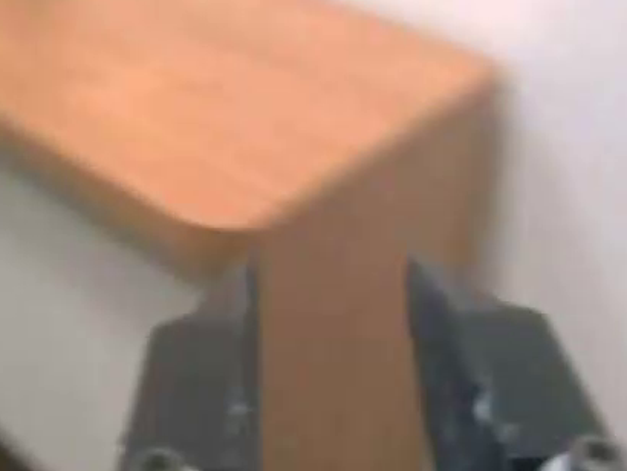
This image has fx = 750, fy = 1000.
Depth ordering question: point [48, 49] in front of point [557, 227] relative to the camera? (Y/N) -> Y.
Depth ordering question: point [309, 389] in front of point [234, 17] relative to the camera? (Y/N) -> Y.
Depth ordering question: point [95, 142] in front of point [378, 103] relative to the camera? (Y/N) -> Y.
